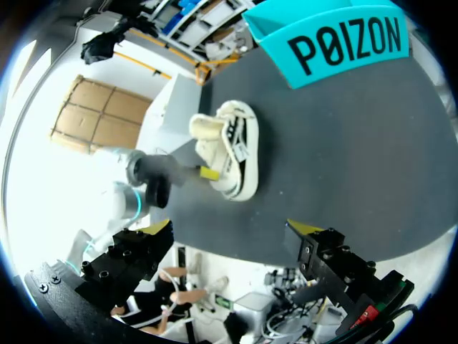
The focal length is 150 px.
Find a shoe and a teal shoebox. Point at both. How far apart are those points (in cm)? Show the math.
Shoe: pixel (227, 136), depth ≈ 28.9 cm
Teal shoebox: pixel (317, 53), depth ≈ 19.2 cm
Difference across the image ≈ 23.9 cm
Depth difference = 28.9 - 19.2 = 9.7 cm
Total distance = √(difference across the image² + depth difference²) = √(23.9² + 9.7²) = 25.8 cm
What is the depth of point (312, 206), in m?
0.233
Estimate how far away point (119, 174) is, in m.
0.297
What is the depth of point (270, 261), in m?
0.258
